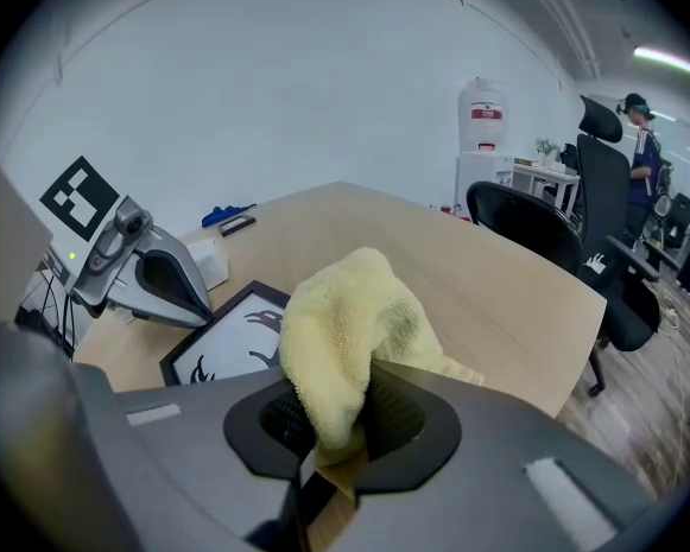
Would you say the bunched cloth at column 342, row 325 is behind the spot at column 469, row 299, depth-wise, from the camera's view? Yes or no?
no
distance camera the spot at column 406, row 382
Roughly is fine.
7 cm
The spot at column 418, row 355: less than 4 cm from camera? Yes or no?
no
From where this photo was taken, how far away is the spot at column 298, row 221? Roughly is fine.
43 cm
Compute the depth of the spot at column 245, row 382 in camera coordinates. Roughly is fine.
7 cm
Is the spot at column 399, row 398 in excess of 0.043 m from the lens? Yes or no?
yes
